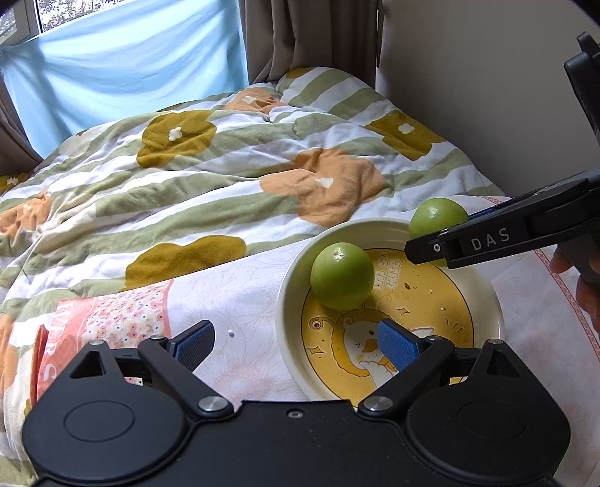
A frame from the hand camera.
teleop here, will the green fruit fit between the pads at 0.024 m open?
no
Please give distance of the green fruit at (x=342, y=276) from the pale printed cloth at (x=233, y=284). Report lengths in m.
0.11 m
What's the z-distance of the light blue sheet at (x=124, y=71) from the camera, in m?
0.87 m
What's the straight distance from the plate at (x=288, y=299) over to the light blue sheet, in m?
1.35 m
